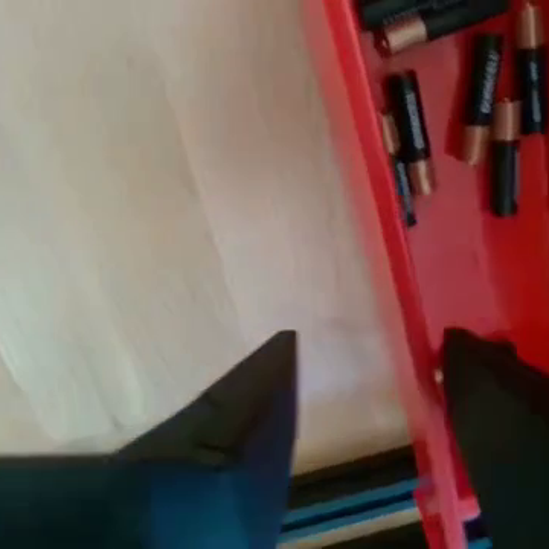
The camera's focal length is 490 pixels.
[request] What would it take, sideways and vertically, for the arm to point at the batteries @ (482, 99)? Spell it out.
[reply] two inches to the right; two inches up
